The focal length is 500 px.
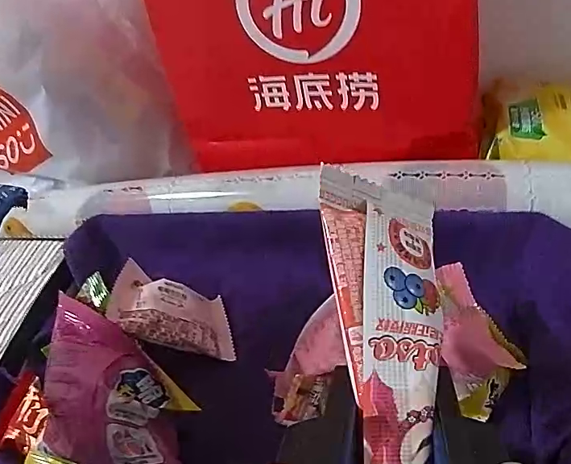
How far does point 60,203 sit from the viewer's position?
0.40m

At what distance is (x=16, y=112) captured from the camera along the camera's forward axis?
0.38 m

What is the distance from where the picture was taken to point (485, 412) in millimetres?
192

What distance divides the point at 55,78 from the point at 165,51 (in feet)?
0.31

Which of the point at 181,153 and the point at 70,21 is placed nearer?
the point at 70,21

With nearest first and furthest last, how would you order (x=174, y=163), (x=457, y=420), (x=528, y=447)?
(x=457, y=420) < (x=528, y=447) < (x=174, y=163)

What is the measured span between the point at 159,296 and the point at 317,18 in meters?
0.19

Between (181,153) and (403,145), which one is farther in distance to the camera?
(181,153)

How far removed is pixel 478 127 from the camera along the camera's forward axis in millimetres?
314

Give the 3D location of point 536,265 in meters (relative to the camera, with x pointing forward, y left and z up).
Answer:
(0.251, -0.139, -0.018)

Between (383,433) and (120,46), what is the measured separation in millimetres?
393

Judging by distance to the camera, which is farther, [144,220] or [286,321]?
[144,220]

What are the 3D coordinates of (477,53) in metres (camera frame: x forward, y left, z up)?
(0.273, -0.113, 0.111)

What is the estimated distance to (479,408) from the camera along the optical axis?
0.19 meters

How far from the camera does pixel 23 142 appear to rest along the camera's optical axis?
0.40 metres

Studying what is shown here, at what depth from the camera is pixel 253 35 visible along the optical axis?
31.8 centimetres

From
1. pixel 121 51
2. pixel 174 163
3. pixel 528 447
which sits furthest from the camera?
pixel 174 163

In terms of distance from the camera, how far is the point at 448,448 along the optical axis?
0.08 metres

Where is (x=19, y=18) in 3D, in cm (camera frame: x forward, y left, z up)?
(31.7, 21.2, 16.2)

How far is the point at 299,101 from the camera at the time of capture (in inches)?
13.41

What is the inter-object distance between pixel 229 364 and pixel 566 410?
0.602 ft

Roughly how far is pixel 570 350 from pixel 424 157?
17.4 cm

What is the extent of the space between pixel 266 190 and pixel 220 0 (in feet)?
0.44
